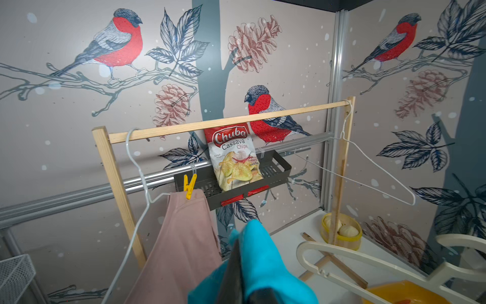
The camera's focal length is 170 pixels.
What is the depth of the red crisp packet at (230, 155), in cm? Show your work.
Real span ~ 15.9 cm
Endpoints: (211, 161), (254, 148)
Span in the image = sqrt((254 - 211)**2 + (161 - 148)**2) = 45 px
Distance from the camera = focal length * real span / span in the image = 170 * 15.9 / 45 = 60.1 cm
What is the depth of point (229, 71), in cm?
61.7
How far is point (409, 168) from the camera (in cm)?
66.4
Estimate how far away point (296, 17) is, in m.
0.683
